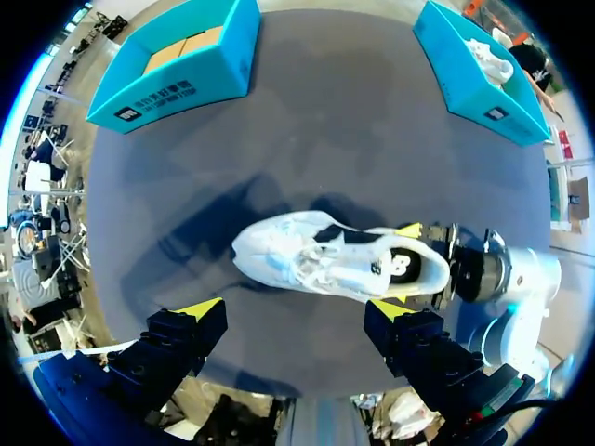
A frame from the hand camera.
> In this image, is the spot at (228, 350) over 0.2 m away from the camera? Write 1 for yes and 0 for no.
1
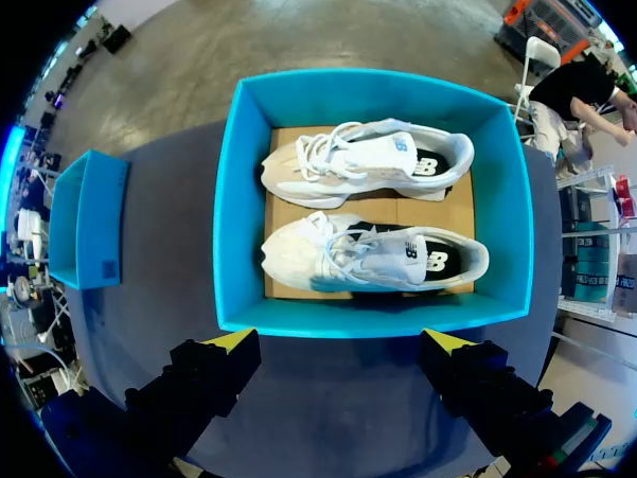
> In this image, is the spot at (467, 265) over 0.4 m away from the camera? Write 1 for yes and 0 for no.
0
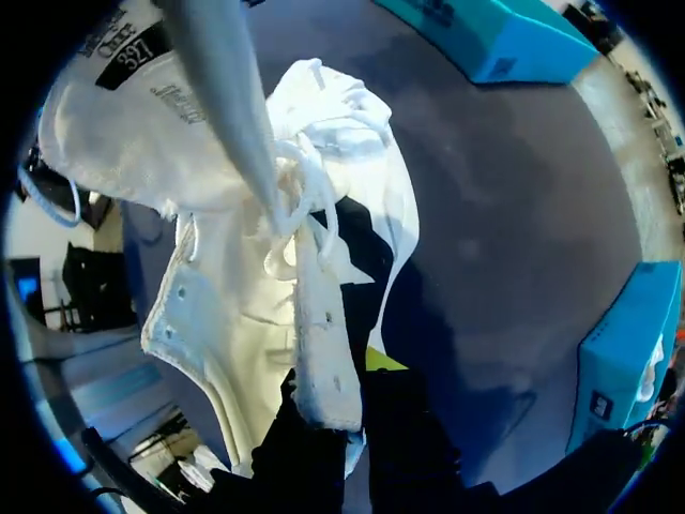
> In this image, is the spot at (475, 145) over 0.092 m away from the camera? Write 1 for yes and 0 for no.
1
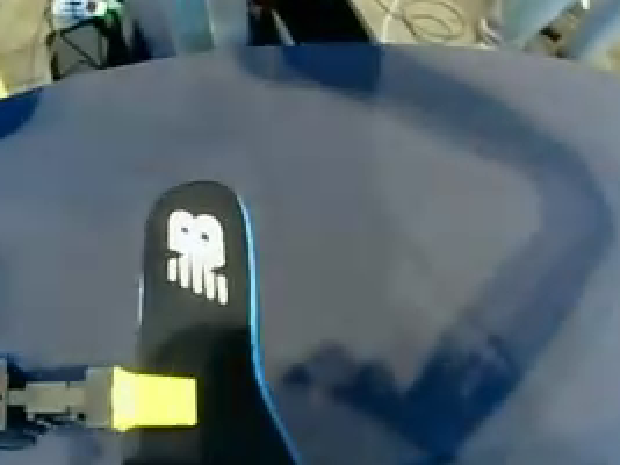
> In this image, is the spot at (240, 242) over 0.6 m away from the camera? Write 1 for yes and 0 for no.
0
